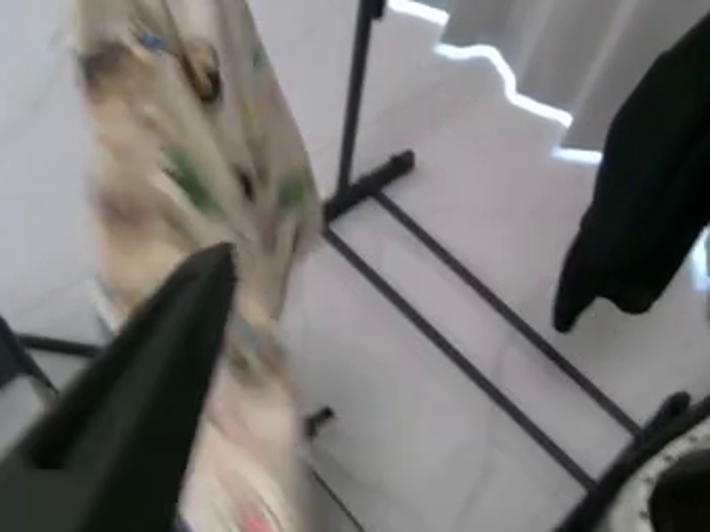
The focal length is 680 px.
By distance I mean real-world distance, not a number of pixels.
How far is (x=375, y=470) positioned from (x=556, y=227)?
2.063ft

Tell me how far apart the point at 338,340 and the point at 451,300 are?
0.23m

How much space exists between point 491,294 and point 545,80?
0.58m

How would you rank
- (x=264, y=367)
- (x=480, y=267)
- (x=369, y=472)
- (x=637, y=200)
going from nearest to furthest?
(x=264, y=367) < (x=637, y=200) < (x=369, y=472) < (x=480, y=267)

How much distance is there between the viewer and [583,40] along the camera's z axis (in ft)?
4.66

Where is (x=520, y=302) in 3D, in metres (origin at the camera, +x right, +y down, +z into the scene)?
(0.321, 0.070, 1.270)

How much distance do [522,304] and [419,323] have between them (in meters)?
0.21

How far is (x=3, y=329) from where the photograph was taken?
58.7 centimetres

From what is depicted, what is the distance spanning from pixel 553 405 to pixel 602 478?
146 millimetres

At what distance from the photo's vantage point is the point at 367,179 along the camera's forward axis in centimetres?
135.2

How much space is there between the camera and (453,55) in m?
1.60

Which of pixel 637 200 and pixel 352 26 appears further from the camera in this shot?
pixel 352 26

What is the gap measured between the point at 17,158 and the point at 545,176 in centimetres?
103.5

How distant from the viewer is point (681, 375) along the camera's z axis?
1207 mm

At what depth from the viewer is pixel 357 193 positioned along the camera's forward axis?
133.6 centimetres

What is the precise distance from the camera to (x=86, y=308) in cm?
116.8

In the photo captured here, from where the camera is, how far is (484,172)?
1428 mm

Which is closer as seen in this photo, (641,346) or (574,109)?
(641,346)

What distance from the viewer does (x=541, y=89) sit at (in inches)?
60.69

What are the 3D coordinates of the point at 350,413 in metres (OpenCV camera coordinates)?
(-0.002, 0.245, 1.126)

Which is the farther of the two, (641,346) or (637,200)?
(641,346)

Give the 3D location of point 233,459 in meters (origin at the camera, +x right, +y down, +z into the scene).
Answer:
(-0.074, 0.122, 0.433)

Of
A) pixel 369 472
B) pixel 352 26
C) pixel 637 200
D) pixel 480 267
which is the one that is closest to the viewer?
pixel 637 200
